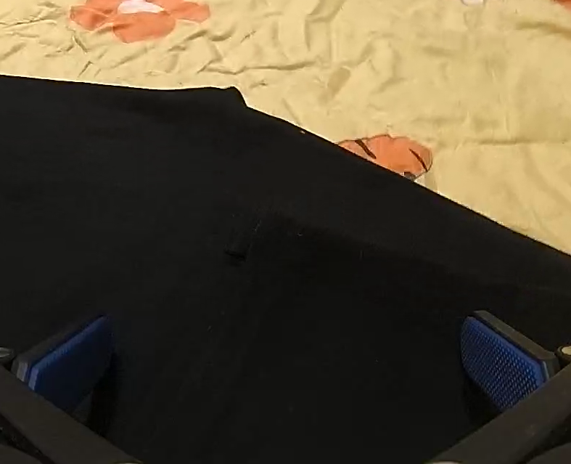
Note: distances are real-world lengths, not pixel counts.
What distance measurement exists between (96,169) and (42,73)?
11.2 centimetres

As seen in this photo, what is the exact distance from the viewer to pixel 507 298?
0.517 ft

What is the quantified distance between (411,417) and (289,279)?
0.206 ft

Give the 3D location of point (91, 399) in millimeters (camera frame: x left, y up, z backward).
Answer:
(48, -42, -124)

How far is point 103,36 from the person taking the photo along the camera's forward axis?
30.2cm

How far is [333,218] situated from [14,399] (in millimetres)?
138

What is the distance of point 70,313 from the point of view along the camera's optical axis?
0.513ft

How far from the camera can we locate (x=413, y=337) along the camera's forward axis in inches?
6.15

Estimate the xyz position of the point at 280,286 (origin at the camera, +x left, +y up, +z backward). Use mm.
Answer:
(2, -17, -172)

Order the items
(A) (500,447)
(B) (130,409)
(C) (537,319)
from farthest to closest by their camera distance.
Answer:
1. (C) (537,319)
2. (B) (130,409)
3. (A) (500,447)

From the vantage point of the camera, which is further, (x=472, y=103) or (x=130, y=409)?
(x=472, y=103)

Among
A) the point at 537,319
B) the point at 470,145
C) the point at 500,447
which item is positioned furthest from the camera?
the point at 470,145

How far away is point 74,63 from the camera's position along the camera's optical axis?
280 millimetres

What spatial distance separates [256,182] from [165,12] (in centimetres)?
19.2

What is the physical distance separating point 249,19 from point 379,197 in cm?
18.9

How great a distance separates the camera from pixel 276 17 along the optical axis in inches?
13.41

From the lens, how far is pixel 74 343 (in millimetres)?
105

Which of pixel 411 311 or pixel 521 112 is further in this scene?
pixel 521 112

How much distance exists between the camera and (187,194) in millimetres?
196

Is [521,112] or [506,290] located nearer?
[506,290]

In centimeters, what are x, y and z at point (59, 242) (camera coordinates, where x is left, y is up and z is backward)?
(7.8, -0.4, -17.5)

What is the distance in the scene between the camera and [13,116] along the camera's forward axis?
21.5 centimetres

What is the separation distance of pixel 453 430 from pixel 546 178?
0.527 feet
